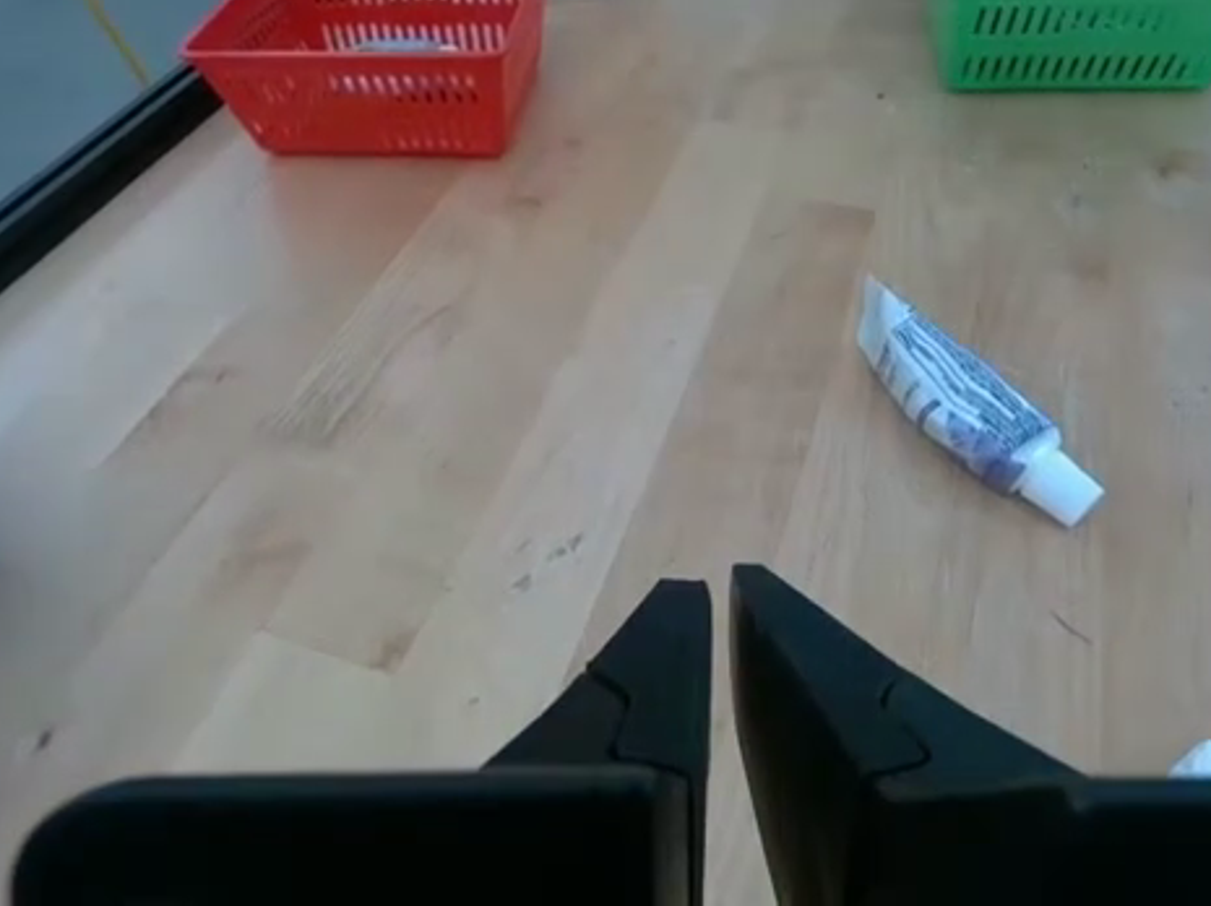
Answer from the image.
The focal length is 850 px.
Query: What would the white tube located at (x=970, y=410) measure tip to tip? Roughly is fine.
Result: 10 cm
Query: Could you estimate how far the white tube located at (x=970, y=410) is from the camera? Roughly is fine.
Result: 26 cm
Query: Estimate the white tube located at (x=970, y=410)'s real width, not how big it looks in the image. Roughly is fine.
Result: 3 cm
